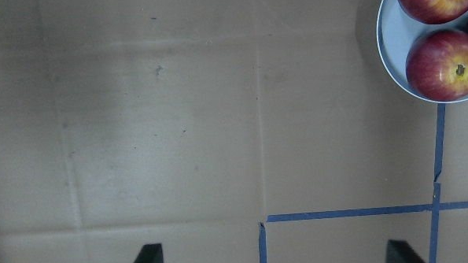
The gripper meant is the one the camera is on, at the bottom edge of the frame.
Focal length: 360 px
The in-plane displacement between the gripper axis and the plate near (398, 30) amounts to 6.7 inches to the right and 5.4 inches up.
